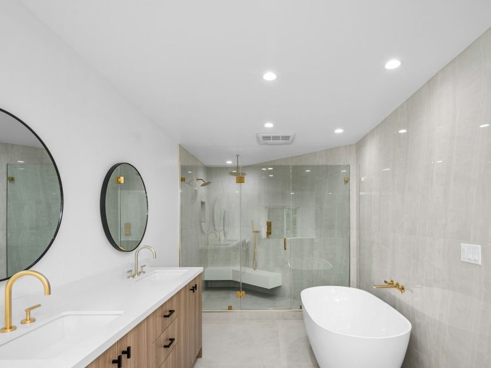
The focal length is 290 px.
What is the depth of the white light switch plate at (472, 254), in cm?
178.7
